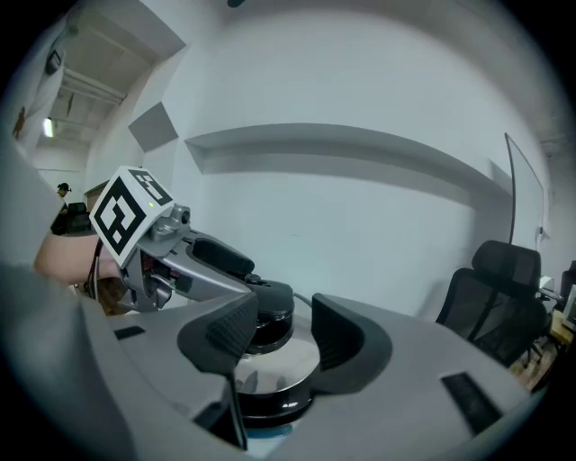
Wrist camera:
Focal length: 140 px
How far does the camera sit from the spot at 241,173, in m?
approx. 0.638m
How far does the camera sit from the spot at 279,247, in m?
approx. 0.649m
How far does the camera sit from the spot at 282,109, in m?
approx. 0.415m
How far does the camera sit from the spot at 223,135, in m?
approx. 0.508m
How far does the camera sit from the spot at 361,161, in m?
approx. 0.533m
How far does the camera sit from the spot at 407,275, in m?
approx. 0.548m
